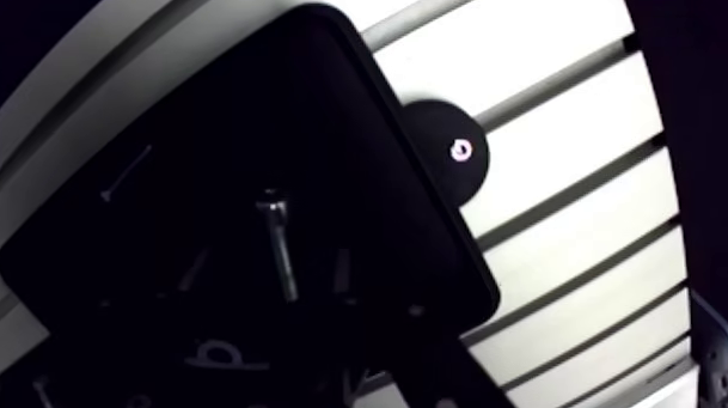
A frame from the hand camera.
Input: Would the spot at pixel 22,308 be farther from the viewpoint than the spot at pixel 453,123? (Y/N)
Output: Y
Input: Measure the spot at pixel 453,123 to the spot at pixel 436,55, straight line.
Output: 1.0 inches
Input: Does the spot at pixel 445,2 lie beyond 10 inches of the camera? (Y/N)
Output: N
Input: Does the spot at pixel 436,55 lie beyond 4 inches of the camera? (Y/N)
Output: Y
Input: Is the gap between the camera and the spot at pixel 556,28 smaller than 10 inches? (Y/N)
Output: Y
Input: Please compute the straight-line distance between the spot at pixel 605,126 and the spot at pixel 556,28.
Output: 1.9 inches
